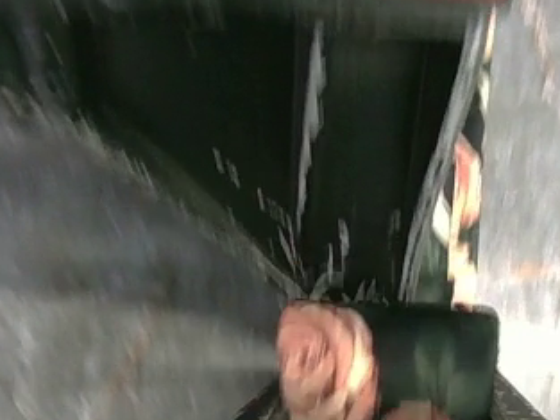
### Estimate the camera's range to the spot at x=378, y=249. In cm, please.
13.5

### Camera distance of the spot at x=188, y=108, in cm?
12.1

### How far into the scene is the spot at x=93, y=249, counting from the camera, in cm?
17.4

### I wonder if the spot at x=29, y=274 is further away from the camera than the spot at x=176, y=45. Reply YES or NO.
YES

